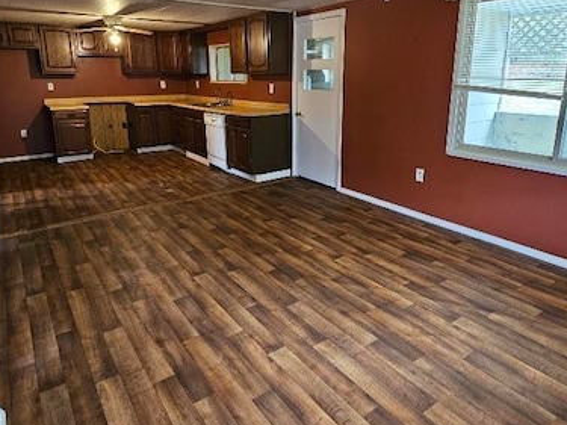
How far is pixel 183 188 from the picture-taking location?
195 inches

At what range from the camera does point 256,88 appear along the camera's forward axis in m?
5.80

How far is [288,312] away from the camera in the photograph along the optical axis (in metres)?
2.54

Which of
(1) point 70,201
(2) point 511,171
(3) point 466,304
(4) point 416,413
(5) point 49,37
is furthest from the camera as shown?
(5) point 49,37

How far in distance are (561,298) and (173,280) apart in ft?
8.59

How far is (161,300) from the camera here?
2.64 m

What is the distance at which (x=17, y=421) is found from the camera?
5.81 ft

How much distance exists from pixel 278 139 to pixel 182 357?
3.59m

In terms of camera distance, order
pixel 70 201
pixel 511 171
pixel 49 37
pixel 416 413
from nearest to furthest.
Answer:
pixel 416 413, pixel 511 171, pixel 70 201, pixel 49 37

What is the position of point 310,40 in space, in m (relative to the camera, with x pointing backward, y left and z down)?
(-4.78, -0.35, -2.21)

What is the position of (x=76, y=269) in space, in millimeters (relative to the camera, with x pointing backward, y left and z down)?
(-2981, 1549, 410)

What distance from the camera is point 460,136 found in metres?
3.51

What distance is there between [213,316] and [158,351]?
15.7 inches

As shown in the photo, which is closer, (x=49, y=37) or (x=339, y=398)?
(x=339, y=398)

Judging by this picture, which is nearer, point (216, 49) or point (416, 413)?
point (416, 413)

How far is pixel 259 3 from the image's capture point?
4.25 metres

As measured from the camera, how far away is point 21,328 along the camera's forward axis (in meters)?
2.34

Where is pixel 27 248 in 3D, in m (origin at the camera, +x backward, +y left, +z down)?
(-3.30, 2.14, 0.28)

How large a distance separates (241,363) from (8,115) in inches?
243

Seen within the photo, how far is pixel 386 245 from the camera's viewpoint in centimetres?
344

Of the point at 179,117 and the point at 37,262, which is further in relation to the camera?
the point at 179,117

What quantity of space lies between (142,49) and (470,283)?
252 inches

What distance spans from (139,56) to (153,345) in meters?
5.98
